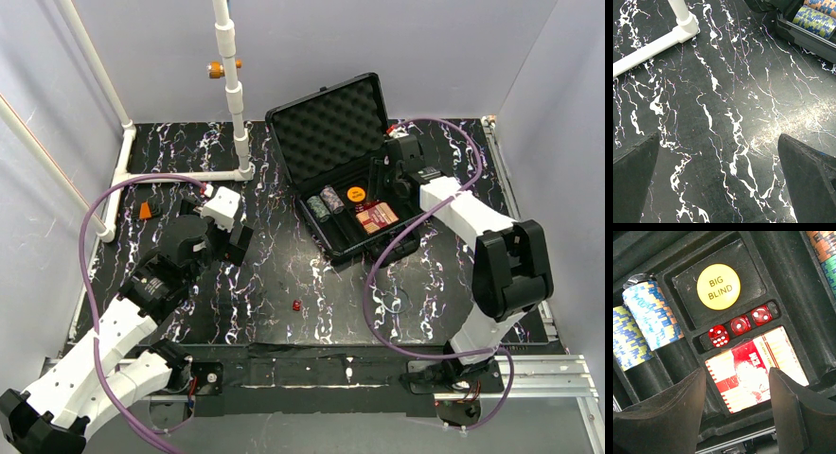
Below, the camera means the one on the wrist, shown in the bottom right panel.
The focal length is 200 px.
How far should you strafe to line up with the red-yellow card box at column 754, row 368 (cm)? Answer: Should be 1.7 centimetres right.
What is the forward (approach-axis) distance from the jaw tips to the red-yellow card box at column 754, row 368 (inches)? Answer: 1.3 inches ahead.
